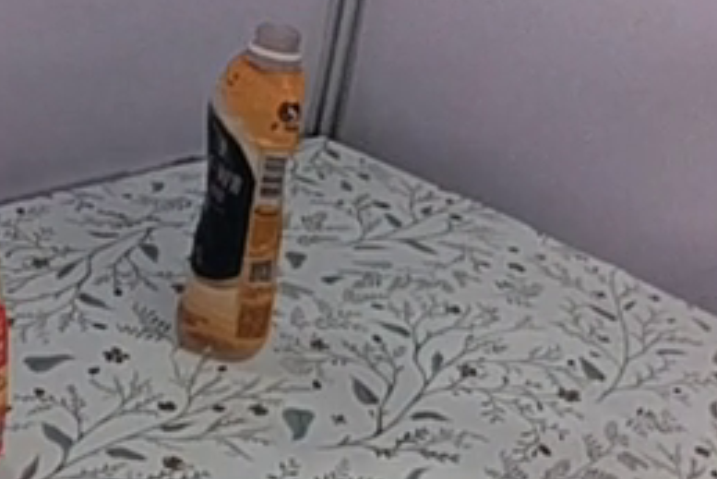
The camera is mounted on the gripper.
Operator: If this photo were flipped left to right, which half would the orange-drink bottle at (250, 120) appear in, right or left?
Robot: right
Operator: If a spotlight crossed the photo starting at the right edge, would it light the orange-drink bottle at (250, 120) before or after lighting the centre?
Robot: after
